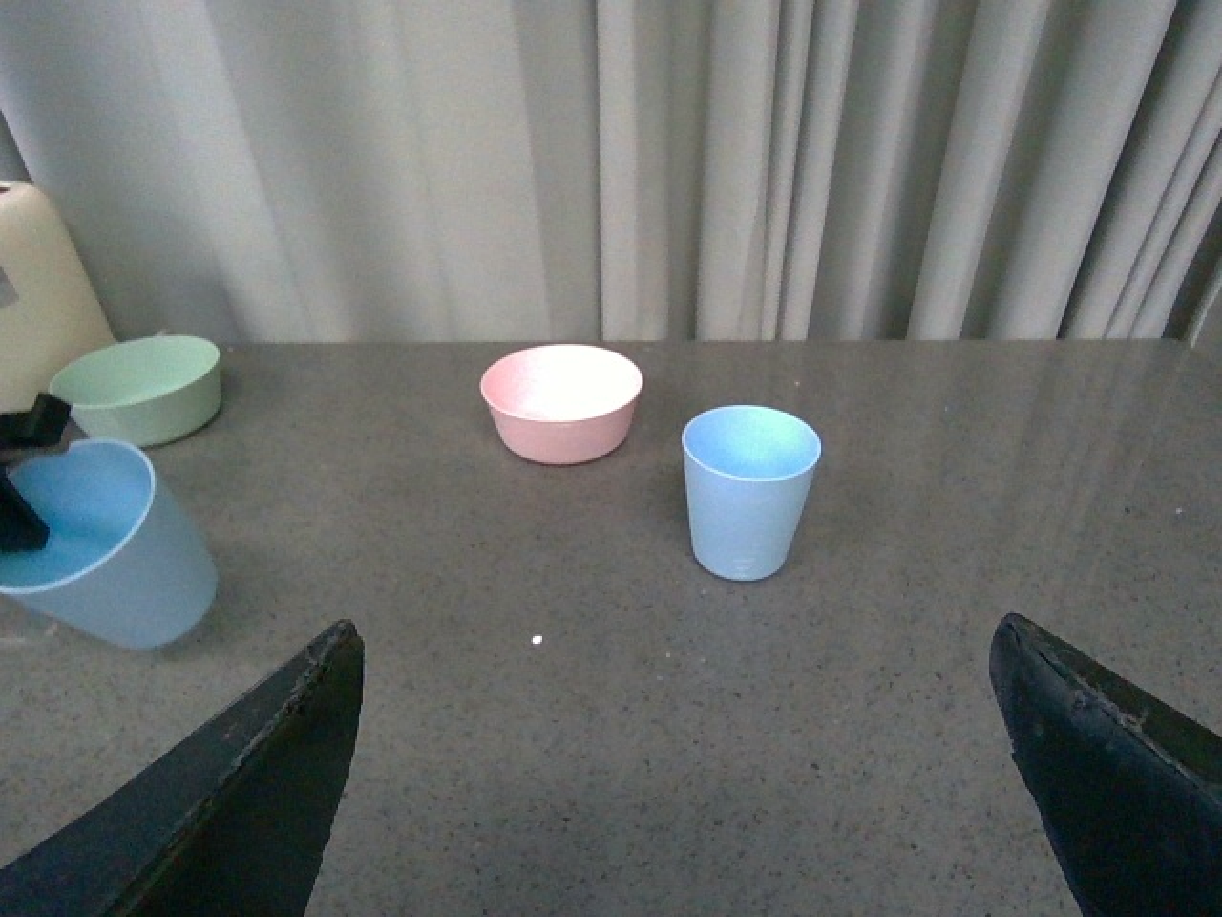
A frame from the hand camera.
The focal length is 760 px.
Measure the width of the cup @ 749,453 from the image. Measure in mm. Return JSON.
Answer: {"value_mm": 66}
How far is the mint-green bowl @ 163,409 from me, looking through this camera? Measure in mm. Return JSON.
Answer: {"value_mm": 586}
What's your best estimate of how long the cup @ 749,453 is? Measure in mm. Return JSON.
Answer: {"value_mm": 106}
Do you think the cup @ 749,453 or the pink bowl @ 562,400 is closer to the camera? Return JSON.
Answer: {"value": "cup"}
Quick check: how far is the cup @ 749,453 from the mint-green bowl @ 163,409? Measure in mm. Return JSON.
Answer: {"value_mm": 450}
